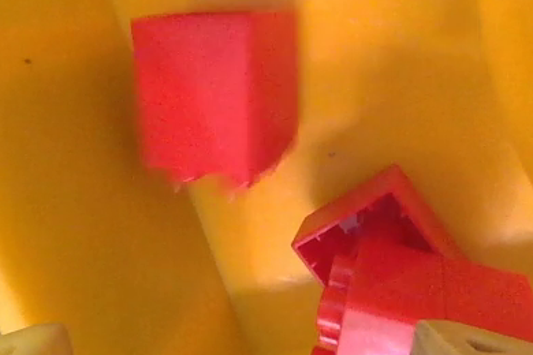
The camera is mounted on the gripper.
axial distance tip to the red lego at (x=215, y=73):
1.8 in.
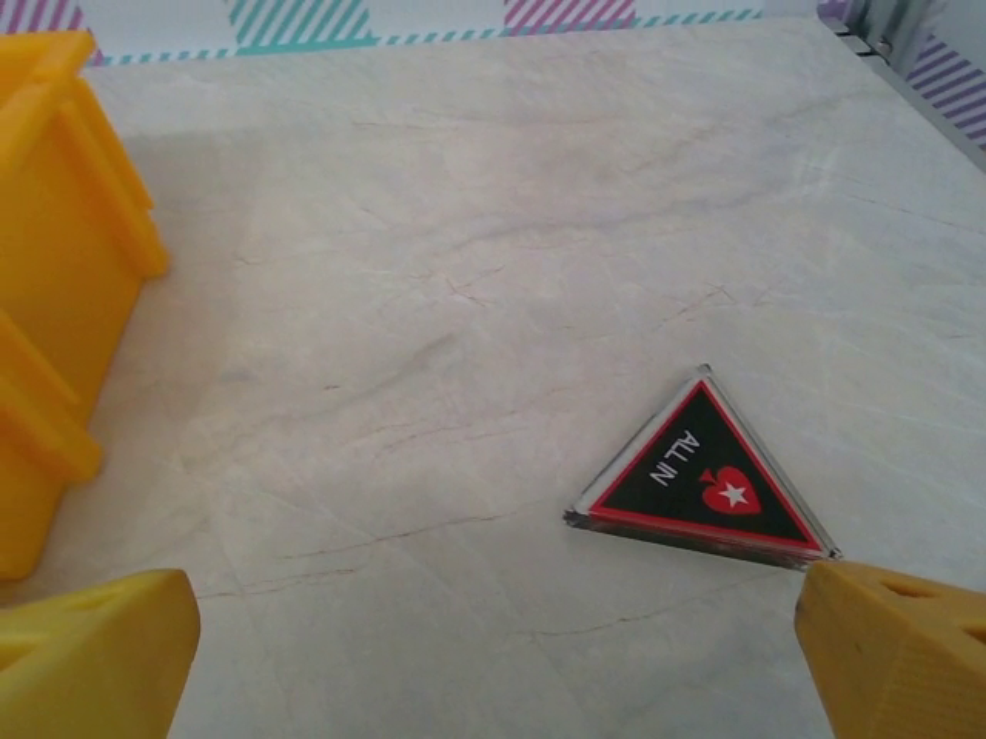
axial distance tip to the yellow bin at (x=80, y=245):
4.9 in.
